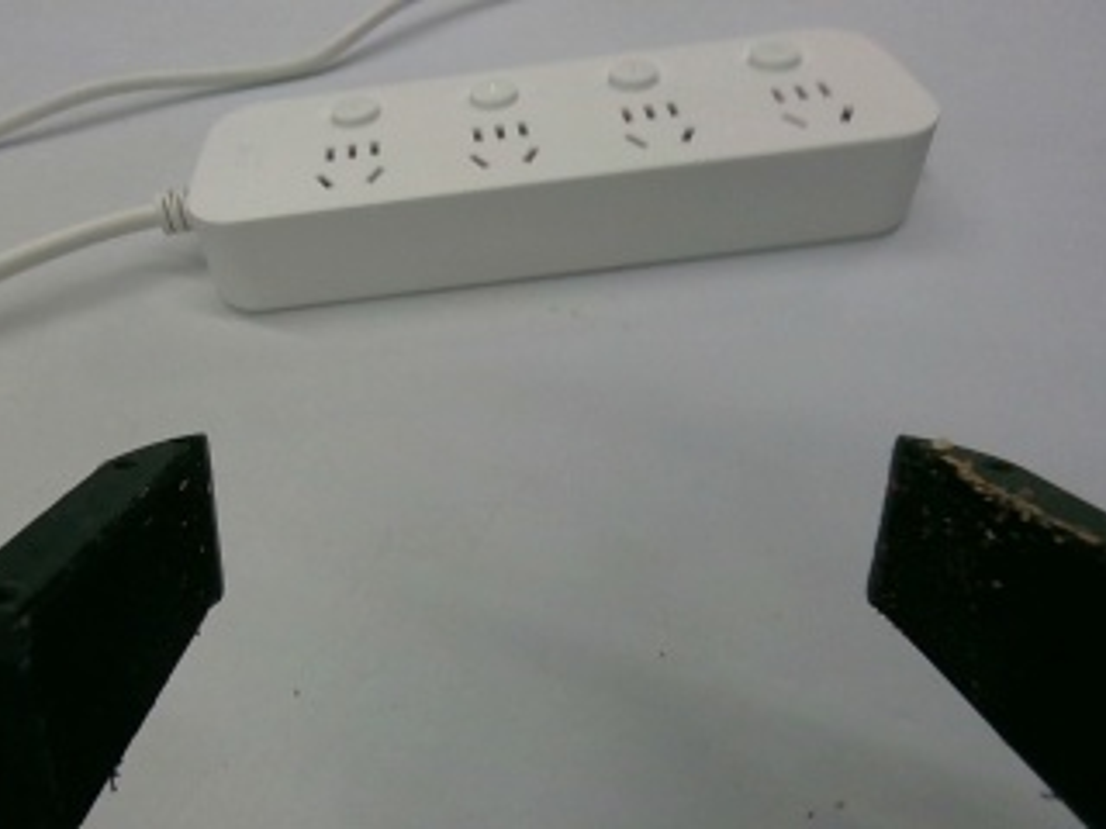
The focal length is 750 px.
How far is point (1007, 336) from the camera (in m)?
0.182
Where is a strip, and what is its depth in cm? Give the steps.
Pixel: (568, 164)
Edges: (192, 212), (936, 121)
Apparent size = √((936 − 192)² + (212 − 121)²) = 750 px
Real size ≈ 19.6 cm
Distance = focal length × real size / apparent size = 750 × 19.6 / 750 = 19.6 cm
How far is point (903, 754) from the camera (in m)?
0.122
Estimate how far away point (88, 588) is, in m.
0.068
